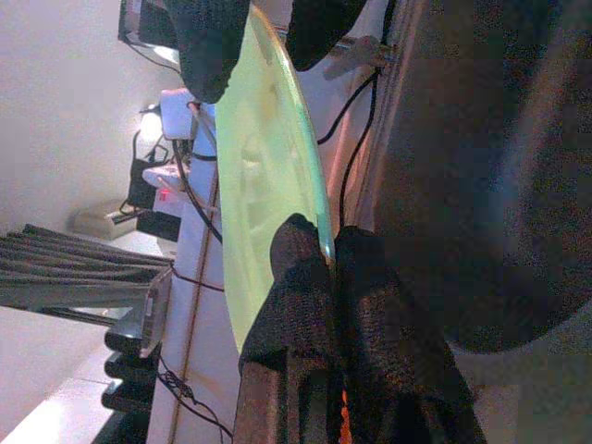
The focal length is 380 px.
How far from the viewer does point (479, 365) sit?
16.8cm

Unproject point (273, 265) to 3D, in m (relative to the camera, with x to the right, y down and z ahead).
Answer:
(-0.006, 0.010, 0.091)

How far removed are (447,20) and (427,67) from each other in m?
0.053

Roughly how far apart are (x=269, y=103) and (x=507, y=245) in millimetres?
321

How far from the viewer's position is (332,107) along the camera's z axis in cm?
50.2

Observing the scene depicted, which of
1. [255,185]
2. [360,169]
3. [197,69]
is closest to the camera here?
[197,69]

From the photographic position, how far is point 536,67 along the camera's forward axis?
1.348ft

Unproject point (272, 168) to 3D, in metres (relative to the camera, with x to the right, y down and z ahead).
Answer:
(-0.012, -0.026, 0.178)

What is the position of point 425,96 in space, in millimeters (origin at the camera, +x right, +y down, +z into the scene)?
(147, -145, 423)

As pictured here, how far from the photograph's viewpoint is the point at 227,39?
0.110 metres

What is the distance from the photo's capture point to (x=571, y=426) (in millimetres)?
118

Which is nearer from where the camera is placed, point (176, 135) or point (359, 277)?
point (359, 277)

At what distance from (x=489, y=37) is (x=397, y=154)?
16.3 centimetres

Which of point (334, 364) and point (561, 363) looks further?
point (561, 363)

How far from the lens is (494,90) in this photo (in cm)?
41.9

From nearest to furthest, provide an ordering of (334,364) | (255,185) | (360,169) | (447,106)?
(334,364) < (255,185) < (447,106) < (360,169)

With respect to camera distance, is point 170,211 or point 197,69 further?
point 170,211

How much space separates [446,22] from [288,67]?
37.5 centimetres

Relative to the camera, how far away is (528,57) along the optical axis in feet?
1.350

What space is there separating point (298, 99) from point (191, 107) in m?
0.405

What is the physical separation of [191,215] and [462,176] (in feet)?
1.168

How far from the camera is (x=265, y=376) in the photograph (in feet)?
0.197

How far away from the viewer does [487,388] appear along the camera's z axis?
6.31 inches
